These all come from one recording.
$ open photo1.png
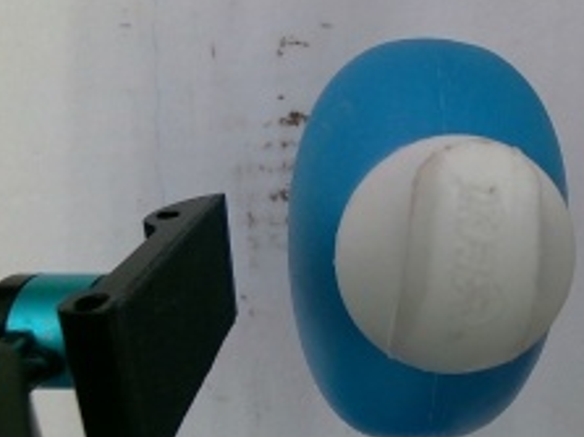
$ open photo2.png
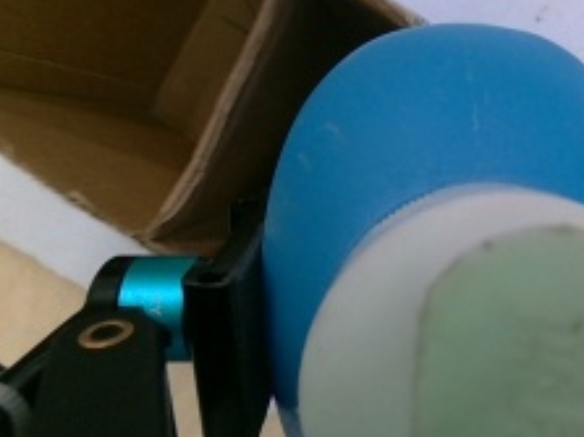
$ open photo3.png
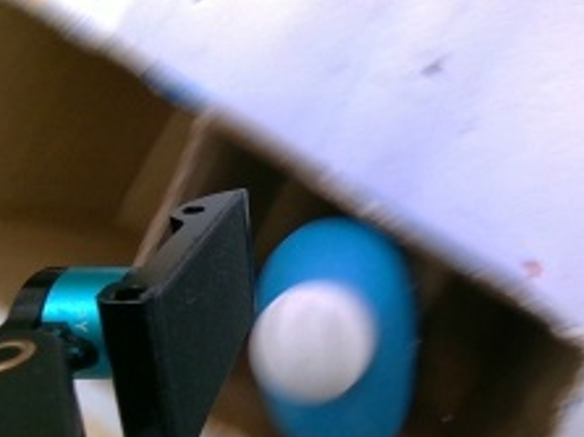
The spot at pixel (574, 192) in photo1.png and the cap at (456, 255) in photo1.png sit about 218 mm from each other.
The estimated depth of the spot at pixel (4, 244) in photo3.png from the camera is 261 mm.
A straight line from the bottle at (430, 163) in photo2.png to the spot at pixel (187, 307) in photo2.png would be 40 mm long.
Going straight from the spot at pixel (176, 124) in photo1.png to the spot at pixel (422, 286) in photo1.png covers 218 mm.
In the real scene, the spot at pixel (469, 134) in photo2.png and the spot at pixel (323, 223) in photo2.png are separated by 24 mm, point to point.
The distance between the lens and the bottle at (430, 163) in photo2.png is 76 mm.
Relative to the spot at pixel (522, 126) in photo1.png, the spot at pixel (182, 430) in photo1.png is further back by 193 mm.
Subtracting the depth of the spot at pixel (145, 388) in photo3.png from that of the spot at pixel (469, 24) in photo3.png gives 256 mm.
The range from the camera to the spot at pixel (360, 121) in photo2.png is 84 mm.
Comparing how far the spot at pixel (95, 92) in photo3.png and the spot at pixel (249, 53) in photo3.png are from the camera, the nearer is the spot at pixel (95, 92) in photo3.png.
